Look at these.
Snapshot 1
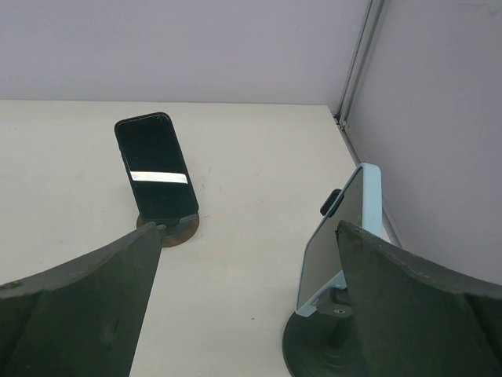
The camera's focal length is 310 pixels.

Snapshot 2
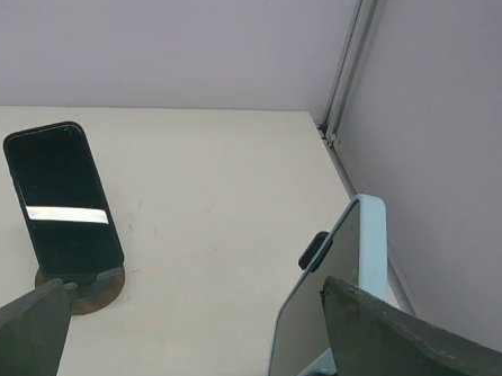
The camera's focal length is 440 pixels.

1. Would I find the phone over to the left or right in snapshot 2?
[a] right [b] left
[b] left
